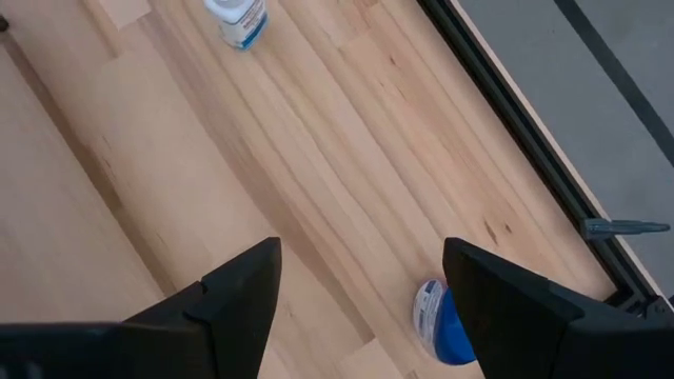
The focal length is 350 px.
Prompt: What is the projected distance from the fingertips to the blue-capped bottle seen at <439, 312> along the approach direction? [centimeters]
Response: About 14.1 cm along the axis.

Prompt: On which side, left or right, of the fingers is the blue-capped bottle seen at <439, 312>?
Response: The blue-capped bottle seen at <439, 312>? right.

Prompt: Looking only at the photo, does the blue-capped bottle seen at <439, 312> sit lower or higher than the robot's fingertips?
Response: The blue-capped bottle seen at <439, 312> is lower in the photo.

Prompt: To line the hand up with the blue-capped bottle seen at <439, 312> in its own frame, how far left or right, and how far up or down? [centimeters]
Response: The gripper should go 7.8 cm to the right and 14.3 cm down.

